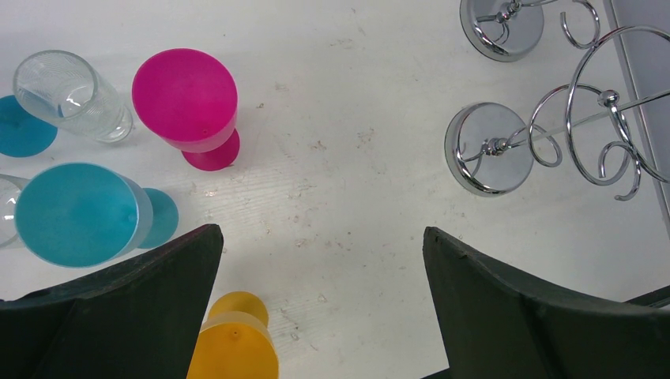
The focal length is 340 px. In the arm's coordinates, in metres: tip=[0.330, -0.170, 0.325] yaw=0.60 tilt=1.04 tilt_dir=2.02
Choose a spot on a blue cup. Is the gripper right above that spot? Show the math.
Blue cup: at (89, 217)
Spot straight below the gripper: (273, 236)
Gap right in the image ~ -0.169 m
Gap up in the image ~ 0.014 m
Image right, in the arm's axes = (cos(yaw), sin(yaw)) = (cos(0.60), sin(0.60)) = (0.825, 0.565)
Image up, in the arm's axes = (-sin(yaw), cos(yaw)) = (-0.565, 0.825)
Move = gap right * image right + gap up * image up = -0.169 * (0.825, 0.565) + 0.014 * (-0.565, 0.825) = (-0.147, -0.084) m
Target = tip + move = (0.330, -0.170) + (-0.147, -0.084) = (0.183, -0.254) m
Length of the move = sqrt((-0.147)**2 + (-0.084)**2) = 0.169 m
Lined up (within 0.02 m)? 0.169 >= 0.02, so no
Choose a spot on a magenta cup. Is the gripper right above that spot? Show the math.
Magenta cup: at (185, 91)
Spot straight below the gripper: (273, 236)
Gap right in the image ~ -0.089 m
Gap up in the image ~ 0.120 m
Image right, in the arm's axes = (cos(yaw), sin(yaw)) = (cos(0.60), sin(0.60)) = (0.825, 0.565)
Image up, in the arm's axes = (-sin(yaw), cos(yaw)) = (-0.565, 0.825)
Move = gap right * image right + gap up * image up = -0.089 * (0.825, 0.565) + 0.120 * (-0.565, 0.825) = (-0.141, 0.049) m
Target = tip + move = (0.330, -0.170) + (-0.141, 0.049) = (0.189, -0.121) m
Length of the move = sqrt((-0.141)**2 + 0.049**2) = 0.149 m
Lined up (within 0.02 m)? 0.149 >= 0.02, so no
